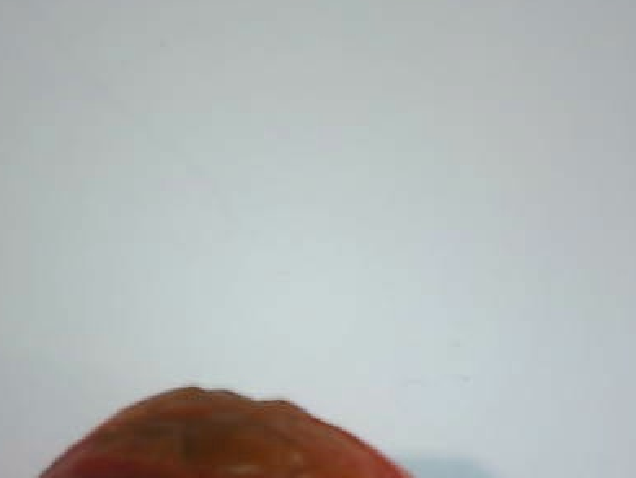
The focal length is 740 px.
- How distant is pixel <121, 459> from pixel <437, 469>, in m? Leave out the unit.
= 0.084
- If I'm looking through this camera, how far away is pixel <413, 64>, in m? Leave out the unit.
= 0.209
- Quick one: depth of pixel <289, 25>, in m? Leave out the unit.
= 0.218
- How far does the camera sit from pixel <121, 459>, in m? Leave out the unit.
= 0.079
- Pixel <61, 183> and pixel <519, 407>: which of them is farther from the lens?
= pixel <61, 183>
- Depth of pixel <490, 57> from the viewer, in m? Leave out the unit.
= 0.211
